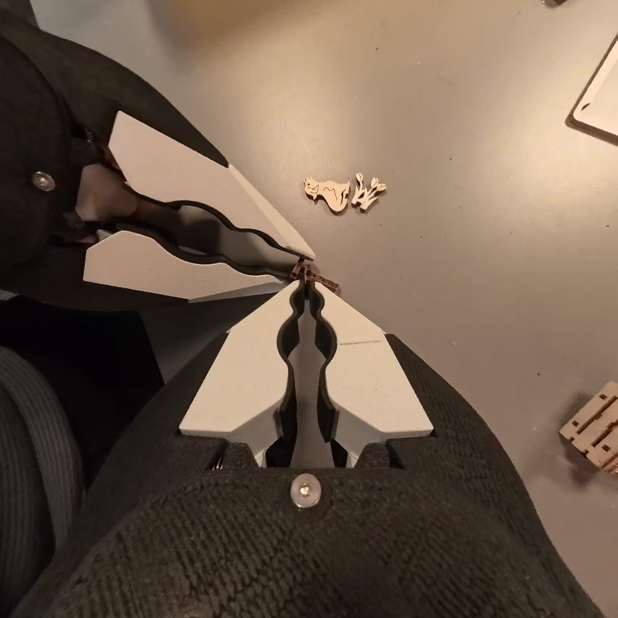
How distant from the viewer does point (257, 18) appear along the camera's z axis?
177 mm

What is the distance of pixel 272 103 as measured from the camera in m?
0.173

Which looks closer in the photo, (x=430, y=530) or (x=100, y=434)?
(x=430, y=530)

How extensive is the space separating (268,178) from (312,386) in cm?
13.5

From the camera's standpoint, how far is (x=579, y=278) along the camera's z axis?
14.2 cm

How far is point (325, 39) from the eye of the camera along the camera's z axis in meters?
0.169

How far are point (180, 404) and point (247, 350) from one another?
2.5 cm

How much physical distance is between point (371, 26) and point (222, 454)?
0.792 feet

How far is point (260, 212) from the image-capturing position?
0.414ft

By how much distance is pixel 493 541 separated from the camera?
4.4 centimetres

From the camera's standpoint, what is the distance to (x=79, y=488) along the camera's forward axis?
0.204 meters

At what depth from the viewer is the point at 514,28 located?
0.152m

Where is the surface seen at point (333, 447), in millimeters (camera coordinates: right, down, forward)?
(15, 82, 158)

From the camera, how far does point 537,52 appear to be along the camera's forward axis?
150 millimetres

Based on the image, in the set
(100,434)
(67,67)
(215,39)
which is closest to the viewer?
(67,67)

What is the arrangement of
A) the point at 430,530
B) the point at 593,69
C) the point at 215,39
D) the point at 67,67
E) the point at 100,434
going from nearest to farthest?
1. the point at 430,530
2. the point at 67,67
3. the point at 593,69
4. the point at 215,39
5. the point at 100,434

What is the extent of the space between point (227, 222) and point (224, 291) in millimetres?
33

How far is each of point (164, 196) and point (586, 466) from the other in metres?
0.242

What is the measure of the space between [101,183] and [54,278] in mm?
45

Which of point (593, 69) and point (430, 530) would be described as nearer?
point (430, 530)

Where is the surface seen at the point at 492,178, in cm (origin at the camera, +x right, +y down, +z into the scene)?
(10.5, -7.4, 15.1)

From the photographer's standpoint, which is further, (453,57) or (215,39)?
(215,39)

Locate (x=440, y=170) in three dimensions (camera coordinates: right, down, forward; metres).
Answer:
(0.077, -0.082, 0.155)
